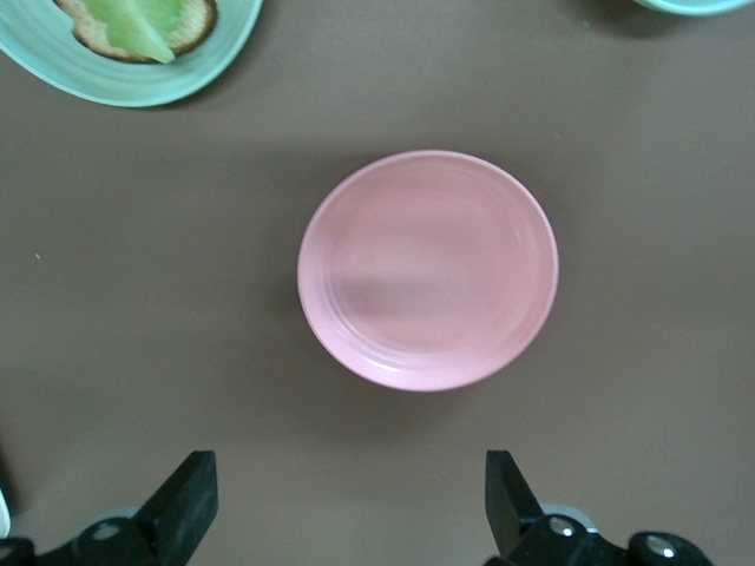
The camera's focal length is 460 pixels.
Moving the gripper left: does that take it away from the pink plate near (428, 258)? (yes/no) yes
Is the gripper currently left of the blue plate near (35, 28)? (yes/no) no
In this photo, which way must the pink plate near (428, 258) travel vertically to reach the blue plate near (35, 28): up or down? up
